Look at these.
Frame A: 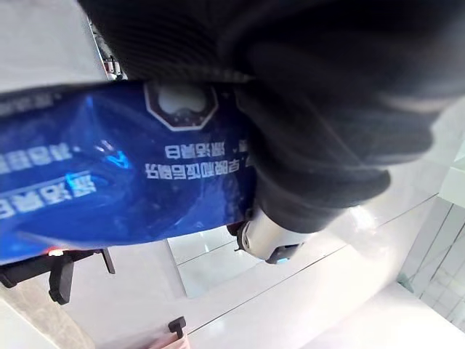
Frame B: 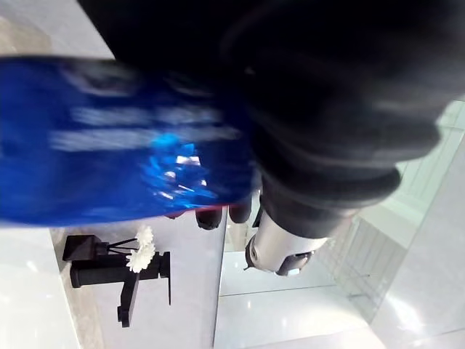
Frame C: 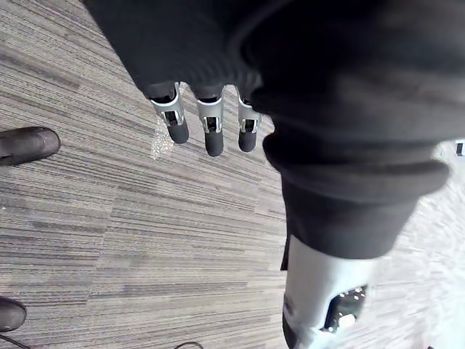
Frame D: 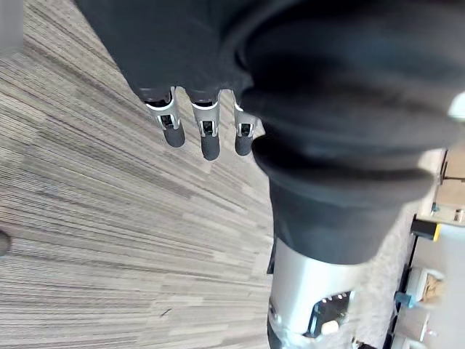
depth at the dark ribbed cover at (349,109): 49 millimetres.
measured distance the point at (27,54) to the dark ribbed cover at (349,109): 617 millimetres.
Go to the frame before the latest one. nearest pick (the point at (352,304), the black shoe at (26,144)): The point at (352,304).
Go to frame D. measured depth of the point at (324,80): 48 millimetres.
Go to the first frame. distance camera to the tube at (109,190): 71 millimetres.
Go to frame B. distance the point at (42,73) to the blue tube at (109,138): 27 millimetres.
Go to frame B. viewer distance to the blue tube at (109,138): 76 millimetres.
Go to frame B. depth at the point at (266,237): 106 millimetres.
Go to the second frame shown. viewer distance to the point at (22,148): 67 millimetres.
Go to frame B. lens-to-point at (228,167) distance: 100 millimetres.
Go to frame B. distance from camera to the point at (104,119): 73 millimetres.
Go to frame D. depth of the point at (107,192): 560 millimetres.
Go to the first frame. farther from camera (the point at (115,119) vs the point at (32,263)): The point at (32,263).
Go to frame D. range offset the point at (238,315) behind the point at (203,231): 219 millimetres.
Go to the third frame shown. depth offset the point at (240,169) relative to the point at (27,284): 313 millimetres.
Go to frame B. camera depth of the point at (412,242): 837 millimetres.
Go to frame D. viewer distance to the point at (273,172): 67 millimetres.
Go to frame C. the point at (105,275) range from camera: 540 millimetres.
